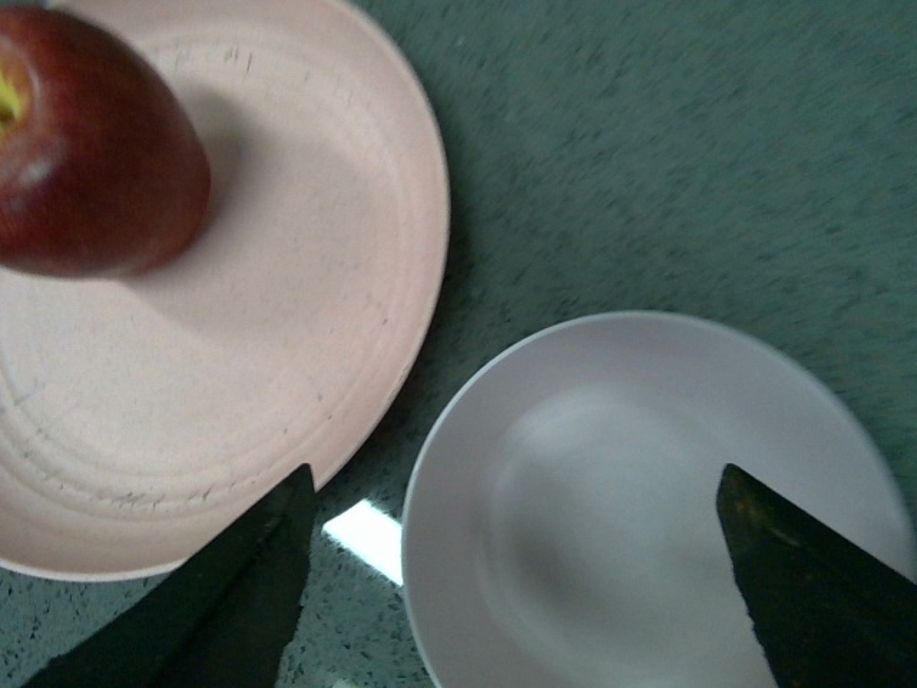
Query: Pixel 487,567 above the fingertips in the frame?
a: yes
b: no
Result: b
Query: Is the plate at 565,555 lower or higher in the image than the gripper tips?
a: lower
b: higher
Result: a
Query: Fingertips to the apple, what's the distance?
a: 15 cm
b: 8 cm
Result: a
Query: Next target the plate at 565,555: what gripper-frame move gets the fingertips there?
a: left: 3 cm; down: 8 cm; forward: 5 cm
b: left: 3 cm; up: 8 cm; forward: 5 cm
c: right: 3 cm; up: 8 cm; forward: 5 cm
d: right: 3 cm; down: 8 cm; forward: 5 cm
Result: d
